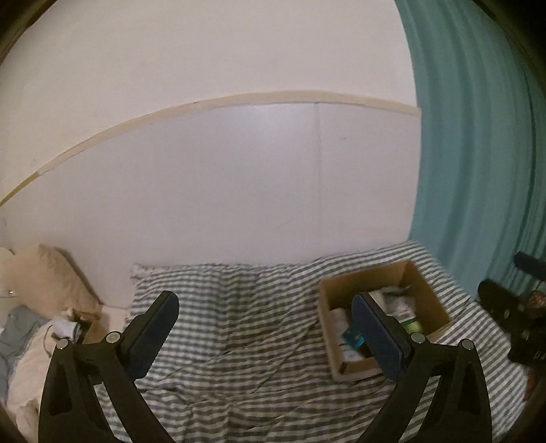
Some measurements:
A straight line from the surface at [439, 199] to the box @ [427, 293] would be 0.450 m long.
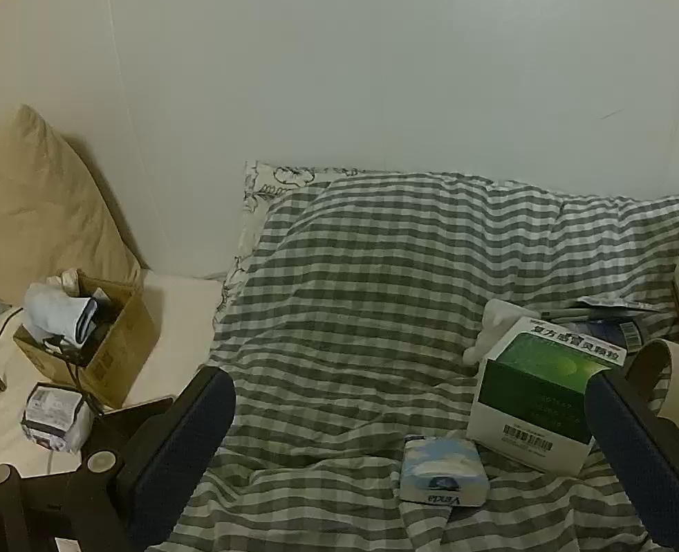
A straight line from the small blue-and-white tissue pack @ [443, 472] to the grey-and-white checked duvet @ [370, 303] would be 0.197 m long.
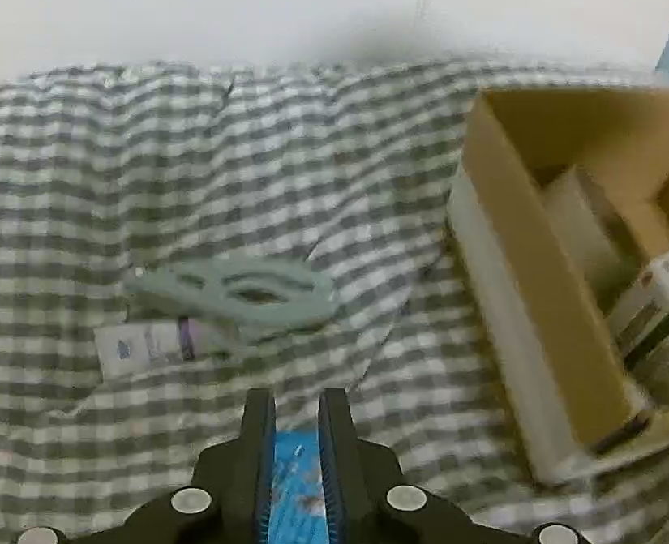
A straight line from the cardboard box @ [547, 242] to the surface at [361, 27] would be 0.280 m long.
